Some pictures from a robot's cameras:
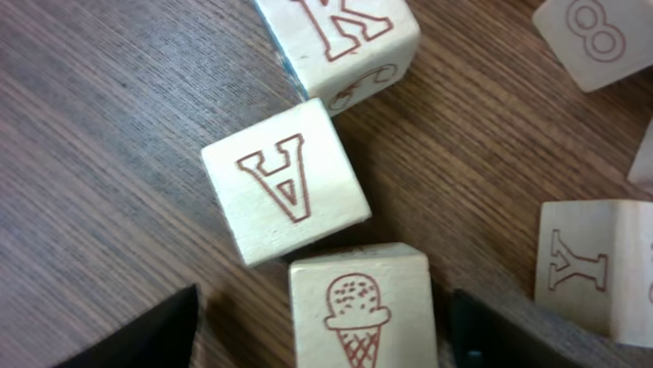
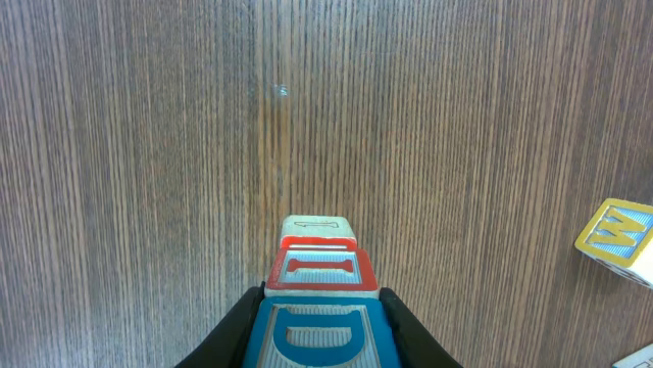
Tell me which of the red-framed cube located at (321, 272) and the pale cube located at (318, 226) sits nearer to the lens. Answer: the red-framed cube
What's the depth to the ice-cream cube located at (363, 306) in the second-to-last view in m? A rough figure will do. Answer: 0.07 m
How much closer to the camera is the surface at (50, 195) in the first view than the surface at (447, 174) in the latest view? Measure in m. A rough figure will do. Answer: 0.05 m
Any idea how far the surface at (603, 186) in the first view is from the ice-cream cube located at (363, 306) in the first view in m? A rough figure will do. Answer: 0.09 m
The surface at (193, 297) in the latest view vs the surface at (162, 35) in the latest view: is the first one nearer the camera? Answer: no
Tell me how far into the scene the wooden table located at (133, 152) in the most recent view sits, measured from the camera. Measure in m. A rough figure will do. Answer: 0.15 m
